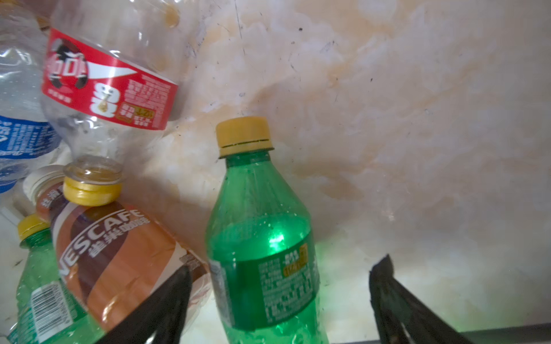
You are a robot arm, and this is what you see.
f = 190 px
Which way should the end effector shift to line up with the white cap located at (48, 172), left or right? Use a full sentence. Answer: To bring the tool in line with the white cap located at (48, 172), nudge it left.
How far must the fingertips go to be at the green bottle located at (265, 275)? Use a full sentence. Answer: Measured from the fingertips, the green bottle located at (265, 275) is 0.8 cm away.
The white cap located at (48, 172) - up or down from the gripper axis in the wrist image? Use a full sentence. Answer: To aim directly at the white cap located at (48, 172), the end effector must shift, in its own camera frame, up.
